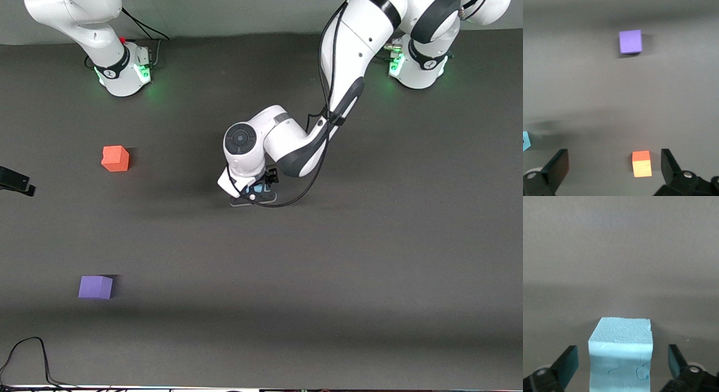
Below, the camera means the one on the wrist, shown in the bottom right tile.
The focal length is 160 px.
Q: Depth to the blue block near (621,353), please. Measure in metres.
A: 0.13 m
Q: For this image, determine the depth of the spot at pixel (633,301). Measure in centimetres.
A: 19 cm
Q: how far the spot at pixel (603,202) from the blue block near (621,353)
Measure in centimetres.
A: 15 cm
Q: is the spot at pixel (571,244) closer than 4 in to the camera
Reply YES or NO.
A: NO
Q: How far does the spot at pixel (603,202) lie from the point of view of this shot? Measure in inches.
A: 7 in
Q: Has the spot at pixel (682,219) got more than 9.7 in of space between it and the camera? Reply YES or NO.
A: NO
